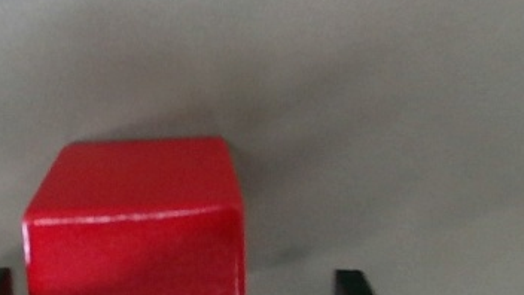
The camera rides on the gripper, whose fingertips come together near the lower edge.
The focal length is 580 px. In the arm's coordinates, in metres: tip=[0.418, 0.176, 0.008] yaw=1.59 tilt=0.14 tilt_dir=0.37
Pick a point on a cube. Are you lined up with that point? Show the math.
Cube: at (133, 270)
Spot straight below the gripper: (173, 285)
Offset right in the image ≈ -0.007 m
Offset up in the image ≈ 0.026 m
Image right, in the arm's axes = (cos(yaw), sin(yaw)) = (cos(1.59), sin(1.59)) = (-0.019, 1.000)
Image up, in the arm's axes = (-sin(yaw), cos(yaw)) = (-1.000, -0.019)
Move = offset right × image right + offset up × image up = -0.007 × (-0.019, 1.000) + 0.026 × (-1.000, -0.019) = (-0.026, -0.007) m
New position = tip + move = (0.418, 0.176) + (-0.026, -0.007) = (0.392, 0.169) m
Distance to move = √((-0.026)² + (-0.007)²) = 0.027 m
Lined up (within 0.02 m)? 0.027 ≥ 0.02, so no
